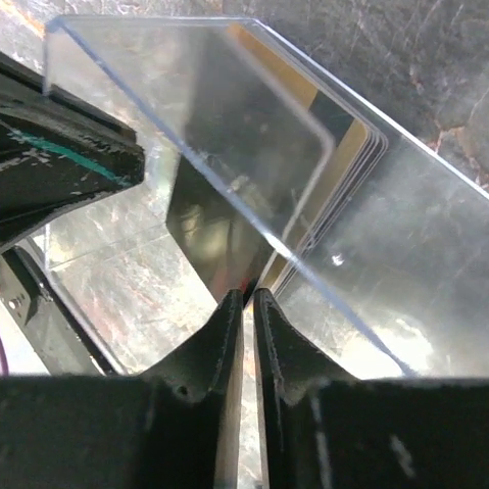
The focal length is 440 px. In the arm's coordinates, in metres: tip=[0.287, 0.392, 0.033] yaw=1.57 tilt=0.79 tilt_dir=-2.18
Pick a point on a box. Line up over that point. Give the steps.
Box: at (393, 235)
Going straight down, the gripper lands at: (287, 271)
Gap right in the image: about 0.038 m
Gap up in the image: about 0.026 m
Image right, in the arm's axes = (cos(yaw), sin(yaw)) = (cos(1.57), sin(1.57)) = (0.001, 1.000)
Image up, in the arm's axes = (-sin(yaw), cos(yaw)) = (-1.000, 0.001)
Move = gap right * image right + gap up * image up = 0.038 * (0.001, 1.000) + 0.026 * (-1.000, 0.001) = (-0.026, 0.038) m
Target = tip + move = (0.287, 0.392) + (-0.026, 0.038) = (0.261, 0.430) m
Length of the move = sqrt((-0.026)^2 + 0.038^2) = 0.046 m
Already lined up (within 0.02 m)? 0.046 >= 0.02, so no
